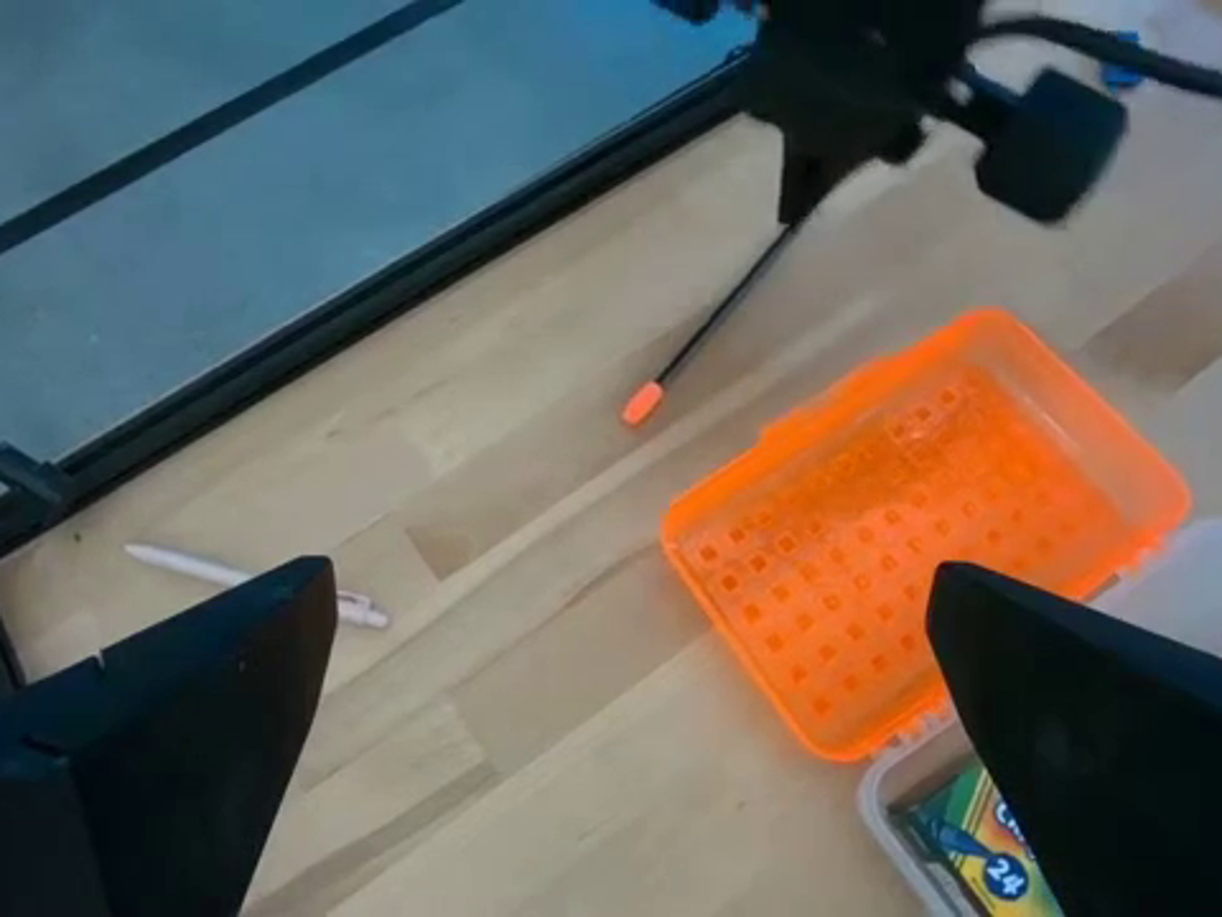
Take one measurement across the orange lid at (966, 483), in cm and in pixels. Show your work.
Physical size ~ 21.6 cm
Opposite edges: (738, 653), (1092, 390)
Size in pixels = sqrt((1092 - 738)**2 + (653 - 390)**2) = 441 px
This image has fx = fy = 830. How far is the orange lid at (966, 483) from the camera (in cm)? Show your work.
Depth = focal length * physical size / size in pixels = 830 * 21.6 / 441 = 40.7 cm
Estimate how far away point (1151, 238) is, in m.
0.465
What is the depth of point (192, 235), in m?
1.562
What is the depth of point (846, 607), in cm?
38.4
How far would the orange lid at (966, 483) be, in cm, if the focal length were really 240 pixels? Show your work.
Depth = focal length * physical size / size in pixels = 240 * 21.6 / 441 = 11.8 cm
